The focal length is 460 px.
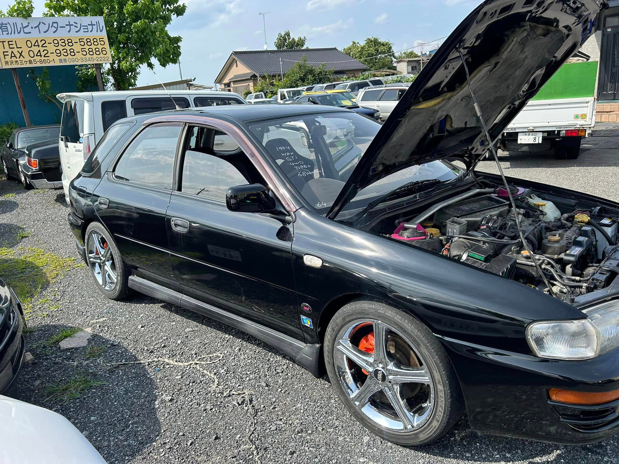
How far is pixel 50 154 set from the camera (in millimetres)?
9266

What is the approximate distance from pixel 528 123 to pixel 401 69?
56.4 meters

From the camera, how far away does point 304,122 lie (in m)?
3.42

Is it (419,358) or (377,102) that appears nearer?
(419,358)

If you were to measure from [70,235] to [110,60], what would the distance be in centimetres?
931

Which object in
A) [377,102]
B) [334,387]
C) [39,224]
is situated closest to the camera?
[334,387]

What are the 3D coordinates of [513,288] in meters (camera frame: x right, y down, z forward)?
(0.93, 0.26, 2.10)

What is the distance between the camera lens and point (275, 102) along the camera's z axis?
4.17 m

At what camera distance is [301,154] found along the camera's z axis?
3125mm

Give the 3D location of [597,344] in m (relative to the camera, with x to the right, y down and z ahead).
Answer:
(1.24, 0.48, 1.98)

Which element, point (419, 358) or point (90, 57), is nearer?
point (419, 358)

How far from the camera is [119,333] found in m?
3.89

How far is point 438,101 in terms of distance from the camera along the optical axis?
2.65 meters

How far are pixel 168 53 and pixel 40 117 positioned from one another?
18.5 ft

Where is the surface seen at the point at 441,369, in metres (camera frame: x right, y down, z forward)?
(0.63, 0.66, 2.21)

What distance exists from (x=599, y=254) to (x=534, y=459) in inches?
50.1

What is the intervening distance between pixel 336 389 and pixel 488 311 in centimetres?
105

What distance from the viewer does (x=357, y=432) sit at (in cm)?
260

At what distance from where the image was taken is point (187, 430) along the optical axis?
2.72 meters

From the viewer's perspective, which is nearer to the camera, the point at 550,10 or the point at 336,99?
the point at 550,10

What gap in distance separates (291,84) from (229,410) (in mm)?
40923

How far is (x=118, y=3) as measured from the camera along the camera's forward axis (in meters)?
16.7

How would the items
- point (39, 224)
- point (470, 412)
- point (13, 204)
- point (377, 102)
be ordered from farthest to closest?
point (377, 102) > point (13, 204) > point (39, 224) > point (470, 412)
